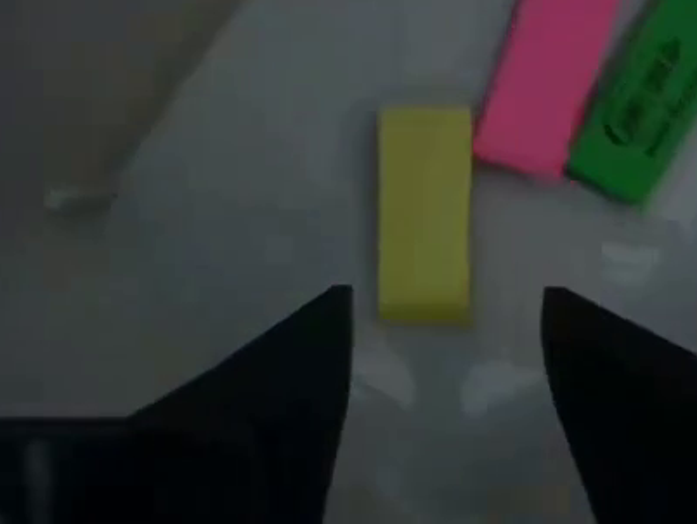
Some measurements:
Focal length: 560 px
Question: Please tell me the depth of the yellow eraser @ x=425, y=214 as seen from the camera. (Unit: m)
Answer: The camera is 0.12 m from the yellow eraser @ x=425, y=214.

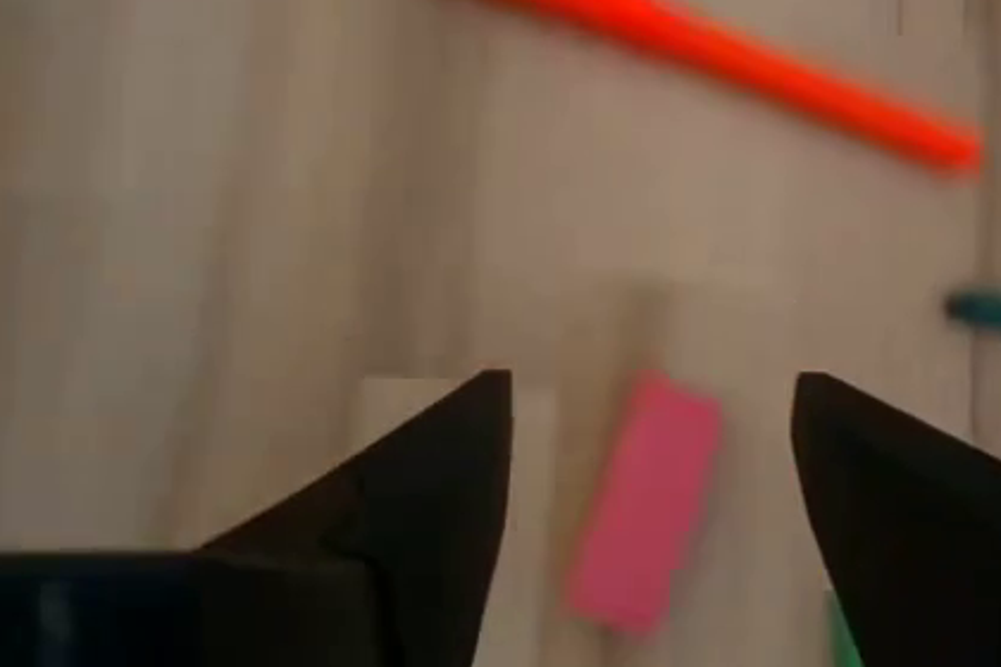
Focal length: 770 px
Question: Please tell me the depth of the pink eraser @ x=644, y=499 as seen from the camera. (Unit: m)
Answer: The camera is 0.16 m from the pink eraser @ x=644, y=499.

